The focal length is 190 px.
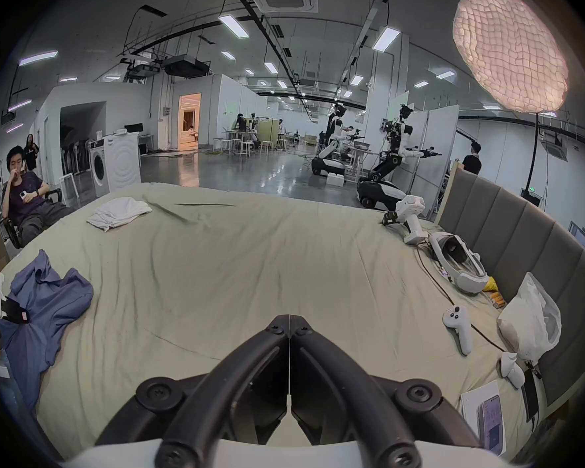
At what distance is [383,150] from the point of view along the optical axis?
2320 millimetres

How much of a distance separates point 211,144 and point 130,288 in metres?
6.880

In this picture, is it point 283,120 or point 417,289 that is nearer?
point 417,289

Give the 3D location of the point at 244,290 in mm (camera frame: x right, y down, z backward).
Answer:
(-96, 113, -360)

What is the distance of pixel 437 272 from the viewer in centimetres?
48.2

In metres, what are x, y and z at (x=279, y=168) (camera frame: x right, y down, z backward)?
(-0.273, -1.441, -3.933)

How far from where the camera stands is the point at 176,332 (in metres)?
0.245

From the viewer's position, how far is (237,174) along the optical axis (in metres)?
3.169

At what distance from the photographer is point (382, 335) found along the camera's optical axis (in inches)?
11.63

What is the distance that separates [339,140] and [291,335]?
3895 mm

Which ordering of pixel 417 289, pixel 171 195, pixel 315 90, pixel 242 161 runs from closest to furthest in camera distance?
pixel 417 289 < pixel 171 195 < pixel 242 161 < pixel 315 90

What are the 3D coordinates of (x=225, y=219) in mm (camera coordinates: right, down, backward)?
(-228, -48, -607)

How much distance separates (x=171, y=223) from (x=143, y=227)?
104 mm

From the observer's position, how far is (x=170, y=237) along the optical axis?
0.471m

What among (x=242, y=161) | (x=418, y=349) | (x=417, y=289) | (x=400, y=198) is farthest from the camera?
(x=242, y=161)

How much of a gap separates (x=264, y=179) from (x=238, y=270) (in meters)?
2.758

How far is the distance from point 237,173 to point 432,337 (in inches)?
136.23

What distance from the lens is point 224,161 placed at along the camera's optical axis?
407.7cm

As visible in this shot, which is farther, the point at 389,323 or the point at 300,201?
the point at 300,201

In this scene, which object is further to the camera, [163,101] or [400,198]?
[163,101]

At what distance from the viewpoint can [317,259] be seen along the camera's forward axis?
1.585 feet

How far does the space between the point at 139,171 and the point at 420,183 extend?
13.862 ft

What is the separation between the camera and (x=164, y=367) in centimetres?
18.7
